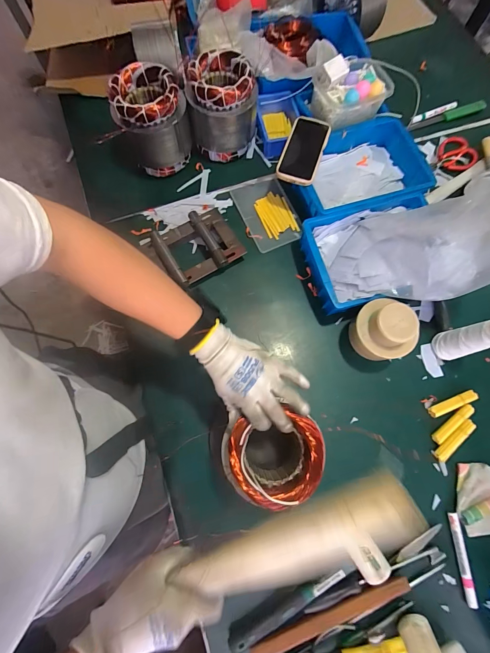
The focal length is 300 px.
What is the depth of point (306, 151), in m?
0.636
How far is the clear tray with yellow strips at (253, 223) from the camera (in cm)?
70.2
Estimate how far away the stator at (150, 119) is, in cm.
66.0
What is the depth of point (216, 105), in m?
0.612
